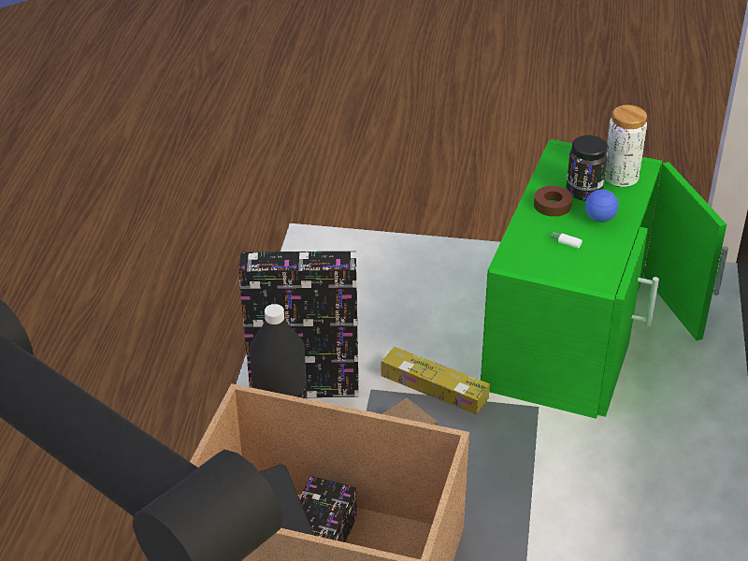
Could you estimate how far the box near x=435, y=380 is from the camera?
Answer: Roughly 230 cm.
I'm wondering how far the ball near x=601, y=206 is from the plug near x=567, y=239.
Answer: About 9 cm, straight-line.
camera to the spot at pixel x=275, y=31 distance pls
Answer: Close to 478 cm.
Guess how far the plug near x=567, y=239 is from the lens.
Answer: That's 221 cm.
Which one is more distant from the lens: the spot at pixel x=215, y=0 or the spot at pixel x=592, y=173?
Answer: Farther: the spot at pixel x=215, y=0
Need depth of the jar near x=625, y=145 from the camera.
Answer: Close to 228 cm.
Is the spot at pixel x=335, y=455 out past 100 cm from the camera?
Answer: yes
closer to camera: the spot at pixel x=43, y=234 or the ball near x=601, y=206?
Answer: The ball near x=601, y=206 is the nearer one.
